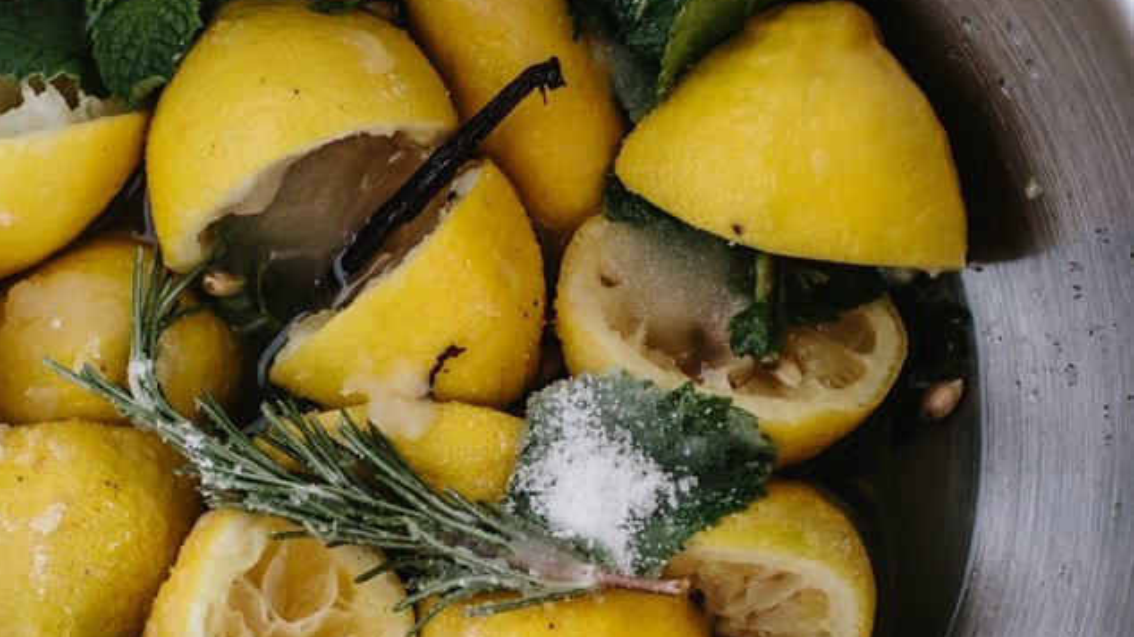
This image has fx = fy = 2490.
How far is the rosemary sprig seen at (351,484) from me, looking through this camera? 19.2 inches
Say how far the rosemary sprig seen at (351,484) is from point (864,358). 4.3 inches
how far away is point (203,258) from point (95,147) 1.2 inches
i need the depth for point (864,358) 19.8 inches
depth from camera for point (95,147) 19.9 inches
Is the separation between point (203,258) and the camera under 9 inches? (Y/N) N
